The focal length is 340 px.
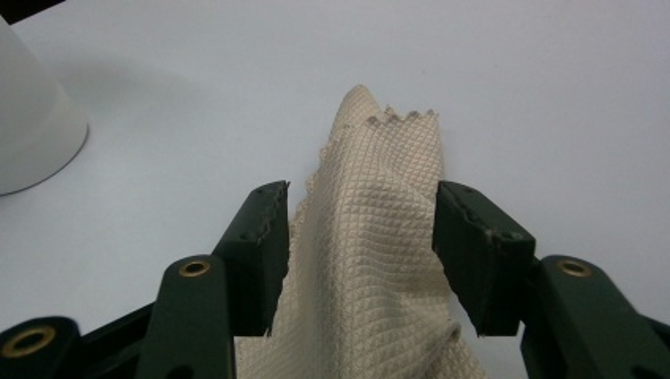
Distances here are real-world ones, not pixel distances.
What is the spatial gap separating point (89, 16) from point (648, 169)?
0.522m

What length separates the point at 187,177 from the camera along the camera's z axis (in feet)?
0.671

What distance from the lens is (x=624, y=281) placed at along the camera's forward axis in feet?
0.447

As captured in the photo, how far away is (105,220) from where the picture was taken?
0.631ft

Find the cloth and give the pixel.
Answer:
[372,196]

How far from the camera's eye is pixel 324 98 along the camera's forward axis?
0.234 metres

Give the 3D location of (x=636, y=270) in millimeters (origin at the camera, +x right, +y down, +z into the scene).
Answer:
(122, 33, 138)

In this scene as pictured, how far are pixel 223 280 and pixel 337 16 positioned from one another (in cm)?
30.0

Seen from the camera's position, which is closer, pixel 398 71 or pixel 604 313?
pixel 604 313

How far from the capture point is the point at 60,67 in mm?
321

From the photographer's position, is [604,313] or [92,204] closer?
[604,313]

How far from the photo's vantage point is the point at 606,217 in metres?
0.154

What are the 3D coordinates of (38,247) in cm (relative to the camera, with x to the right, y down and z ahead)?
(-16.2, 3.2, 18.6)

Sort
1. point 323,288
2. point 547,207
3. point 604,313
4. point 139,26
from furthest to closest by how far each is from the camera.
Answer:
point 139,26 > point 547,207 > point 323,288 > point 604,313

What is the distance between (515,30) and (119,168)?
295 mm

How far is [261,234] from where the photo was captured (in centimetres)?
7.2

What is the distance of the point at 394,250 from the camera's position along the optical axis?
11.6cm

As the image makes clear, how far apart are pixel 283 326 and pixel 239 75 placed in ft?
0.668
